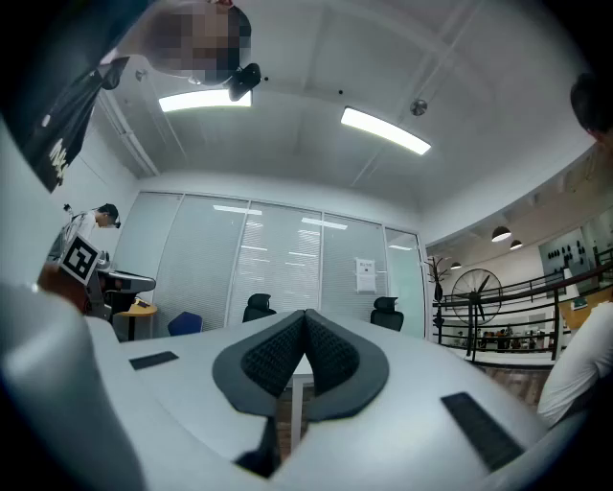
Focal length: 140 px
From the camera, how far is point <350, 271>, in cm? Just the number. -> 191.4
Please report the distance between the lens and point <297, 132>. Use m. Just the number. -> 2.085
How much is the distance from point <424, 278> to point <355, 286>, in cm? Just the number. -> 152.2
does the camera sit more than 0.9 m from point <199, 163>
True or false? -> True
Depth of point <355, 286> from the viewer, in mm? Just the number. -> 1861
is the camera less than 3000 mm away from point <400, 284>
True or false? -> True
